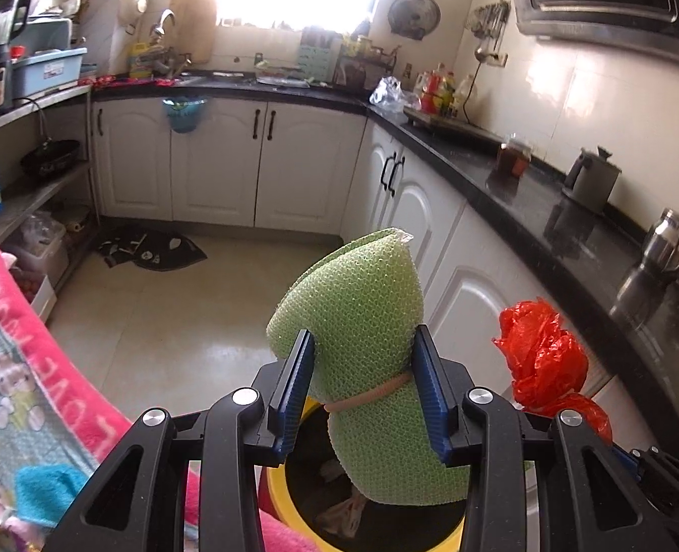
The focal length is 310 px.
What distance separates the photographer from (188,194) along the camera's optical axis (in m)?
1.26

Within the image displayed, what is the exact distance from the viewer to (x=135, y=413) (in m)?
0.70

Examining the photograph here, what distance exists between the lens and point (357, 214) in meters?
1.25

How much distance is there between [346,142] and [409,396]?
126.2 centimetres

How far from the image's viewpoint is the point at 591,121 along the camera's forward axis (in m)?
0.66

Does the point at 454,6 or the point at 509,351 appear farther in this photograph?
the point at 454,6

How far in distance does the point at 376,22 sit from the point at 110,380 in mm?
2052

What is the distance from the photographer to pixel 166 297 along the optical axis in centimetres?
109.4

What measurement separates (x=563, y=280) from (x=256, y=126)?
1196 millimetres

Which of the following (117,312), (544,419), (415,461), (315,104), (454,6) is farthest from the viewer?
(454,6)

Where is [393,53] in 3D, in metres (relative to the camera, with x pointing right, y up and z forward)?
(0.279, 1.222, 1.374)

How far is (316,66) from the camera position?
4.596 ft

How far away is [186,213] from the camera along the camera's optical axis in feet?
4.33

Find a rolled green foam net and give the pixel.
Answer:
(359,307)

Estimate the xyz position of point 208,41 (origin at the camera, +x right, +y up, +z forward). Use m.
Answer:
(-0.745, 1.265, 1.228)

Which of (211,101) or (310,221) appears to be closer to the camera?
(211,101)

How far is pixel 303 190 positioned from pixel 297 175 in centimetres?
7.5

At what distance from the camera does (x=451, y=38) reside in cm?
134.5
